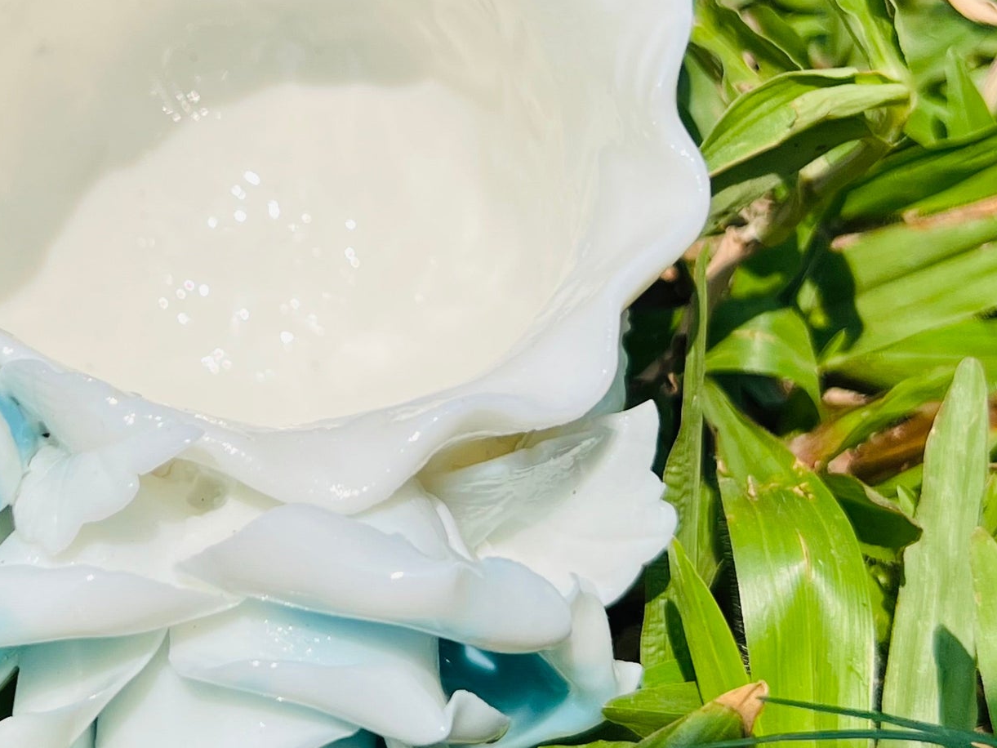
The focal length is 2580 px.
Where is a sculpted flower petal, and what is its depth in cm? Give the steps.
Pixel: (382, 578)
Endpoints: (188, 561), (564, 616)
Span in pixels = sqrt((564 - 188)^2 + (616 - 561)^2) = 380 px
Actual span ≈ 3.3 cm
Distance from the camera = focal length * actual span / span in pixels = 2580 * 3.3 / 380 = 22.4 cm
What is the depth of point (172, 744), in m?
0.23
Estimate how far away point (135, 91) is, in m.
0.30
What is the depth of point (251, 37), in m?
0.30
